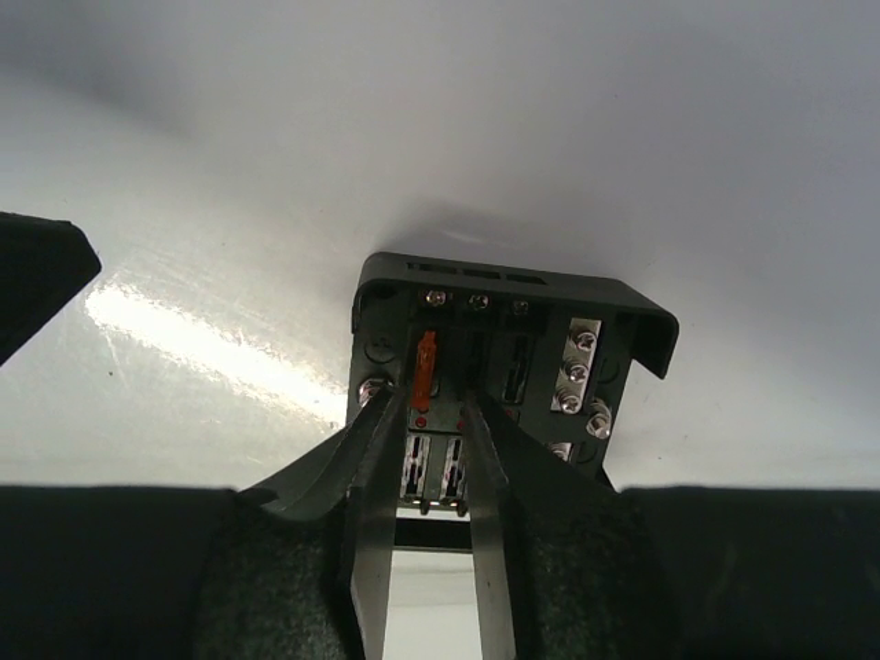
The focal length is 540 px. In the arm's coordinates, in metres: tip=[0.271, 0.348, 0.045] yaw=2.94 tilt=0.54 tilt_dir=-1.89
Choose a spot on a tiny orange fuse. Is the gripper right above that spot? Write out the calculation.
Tiny orange fuse: at (426, 358)
Going straight down, the gripper lands at: (422, 391)
Error right in the picture ≈ 0.001 m
Error up in the picture ≈ 0.010 m
Picture right, in the arm's axes = (cos(yaw), sin(yaw)) = (cos(2.94), sin(2.94)) = (-0.980, 0.200)
Picture up, in the arm's axes = (-sin(yaw), cos(yaw)) = (-0.200, -0.980)
Move = error right * picture right + error up * picture up = 0.001 * (-0.980, 0.200) + 0.010 * (-0.200, -0.980) = (-0.003, -0.010) m
New position = tip + move = (0.271, 0.348) + (-0.003, -0.010) = (0.268, 0.338) m
Length of the move = sqrt((-0.003)^2 + (-0.010)^2) = 0.010 m
Lined up (within 0.02 m)? 0.010 < 0.02, so yes
